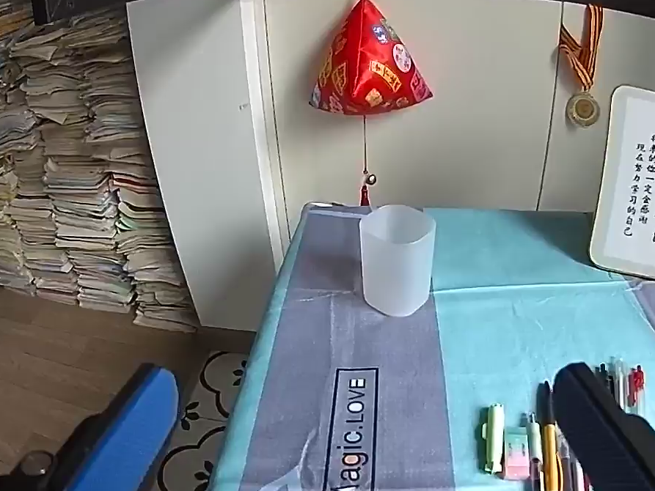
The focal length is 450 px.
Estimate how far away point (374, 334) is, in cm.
45.6
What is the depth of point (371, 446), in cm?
34.4
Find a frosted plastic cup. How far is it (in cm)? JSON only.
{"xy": [410, 281], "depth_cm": 45.7}
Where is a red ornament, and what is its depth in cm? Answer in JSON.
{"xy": [369, 72], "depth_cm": 62.8}
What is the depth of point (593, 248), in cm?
53.3
